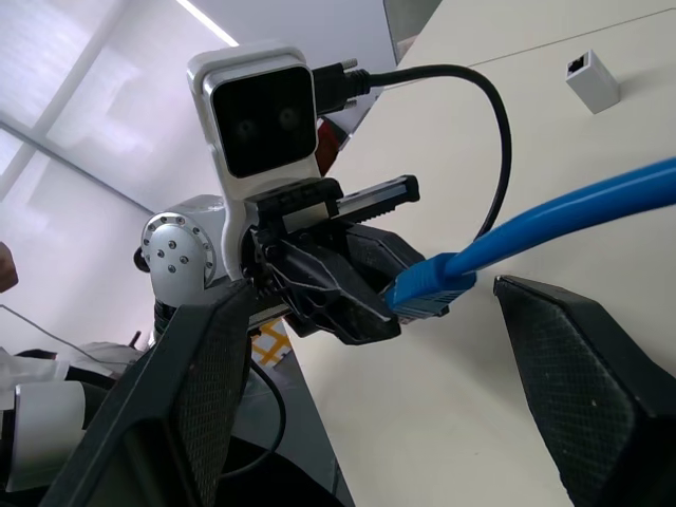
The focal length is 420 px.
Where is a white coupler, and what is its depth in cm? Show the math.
Pixel: (592, 81)
Endpoints: (574, 60), (610, 106)
Apparent size = √((610 - 574)² + (106 - 60)²) = 58 px
True size ≈ 3.8 cm
Distance from the camera = focal length × true size / apparent size = 420 × 3.8 / 58 = 27.5 cm
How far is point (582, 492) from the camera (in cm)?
6.8
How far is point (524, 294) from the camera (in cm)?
8.7
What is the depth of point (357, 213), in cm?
18.3
